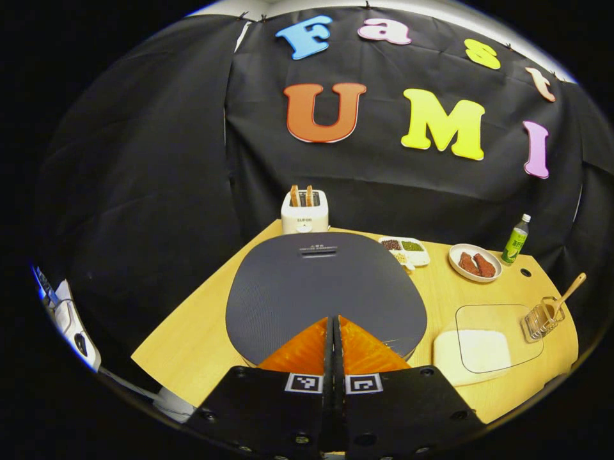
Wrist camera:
what depth is the pale wooden tabletop at (201, 332) at
Report lengths in cm. 32.4
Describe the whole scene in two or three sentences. A gripper with orange fingers reaches over a pale wooden table set with a large dark flat panel, a toaster, dishes of food, a bottle and a clear container with a handled tool in it. Behind the table hangs a black curtain decorated with colourful letters.
Find the distance between the small white divided dish at (405, 251) and the camera. Report lengths in cm. 56.8
Judging from the image, how far is the white toaster at (305, 214) from the green bottle at (515, 239)? Report lengths in cm. 68.5
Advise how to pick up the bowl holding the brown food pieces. Grip the rim and keep it level.
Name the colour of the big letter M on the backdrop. Yellow
distance from camera to the white toaster at (305, 214)? Report lengths in cm. 49.1
